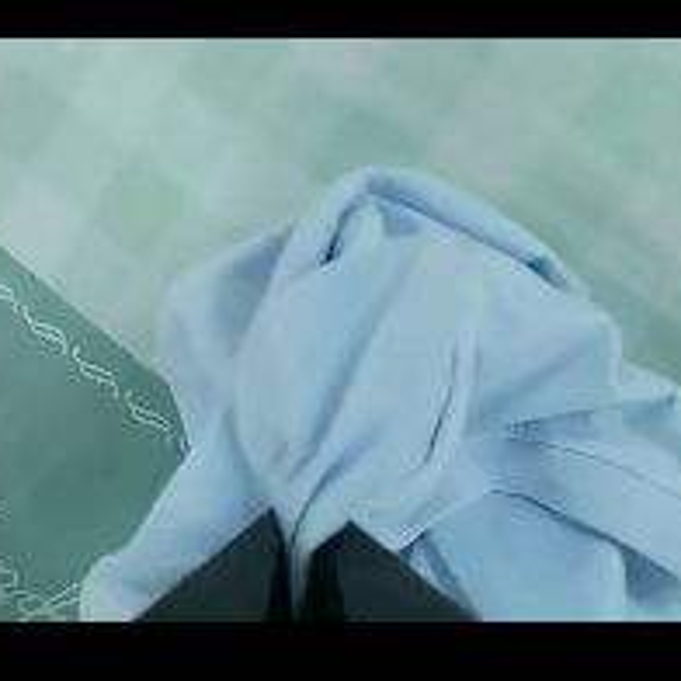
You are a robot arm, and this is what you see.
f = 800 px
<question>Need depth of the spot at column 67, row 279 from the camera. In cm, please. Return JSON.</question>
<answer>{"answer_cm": 39.8}</answer>
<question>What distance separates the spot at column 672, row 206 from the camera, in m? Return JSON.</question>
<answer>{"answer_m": 0.333}</answer>
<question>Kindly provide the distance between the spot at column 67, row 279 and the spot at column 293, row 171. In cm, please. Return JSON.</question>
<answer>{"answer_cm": 12.8}</answer>
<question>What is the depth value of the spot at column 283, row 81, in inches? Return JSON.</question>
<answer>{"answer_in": 14.7}</answer>
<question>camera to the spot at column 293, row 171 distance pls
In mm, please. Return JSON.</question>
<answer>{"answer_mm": 372}</answer>
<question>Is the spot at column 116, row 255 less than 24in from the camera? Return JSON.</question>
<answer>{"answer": true}</answer>
